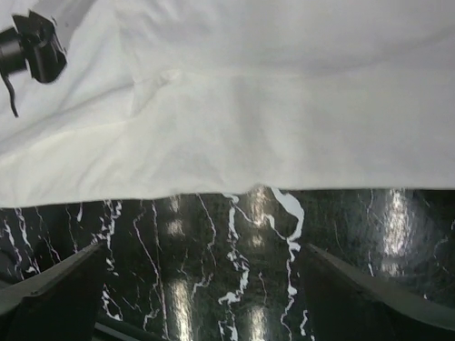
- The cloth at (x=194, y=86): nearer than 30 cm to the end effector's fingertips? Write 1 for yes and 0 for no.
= 1
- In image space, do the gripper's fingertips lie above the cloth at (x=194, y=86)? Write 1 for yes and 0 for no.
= 0
